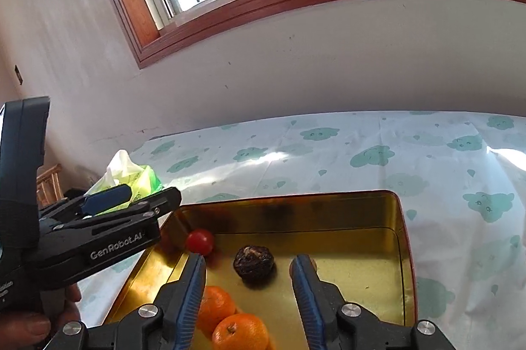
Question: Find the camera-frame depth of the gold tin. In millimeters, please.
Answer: Roughly 168mm.

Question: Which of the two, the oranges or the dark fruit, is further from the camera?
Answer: The dark fruit.

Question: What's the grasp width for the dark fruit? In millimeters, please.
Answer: Roughly 37mm.

